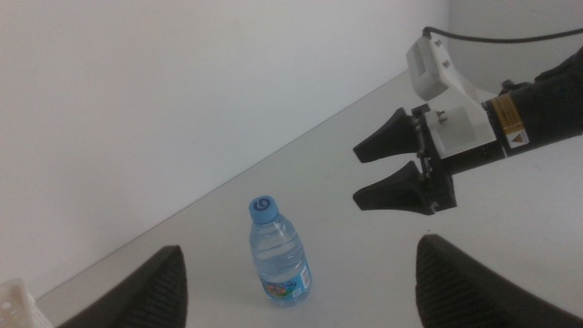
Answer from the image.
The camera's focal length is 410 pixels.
depth reading for the surface at [195, 28] (centimetres) = 60.6
greater camera distance (the surface at [95, 279], the surface at [183, 294]) = surface at [95, 279]
range to the surface at [153, 188] (centimetres) = 68.6
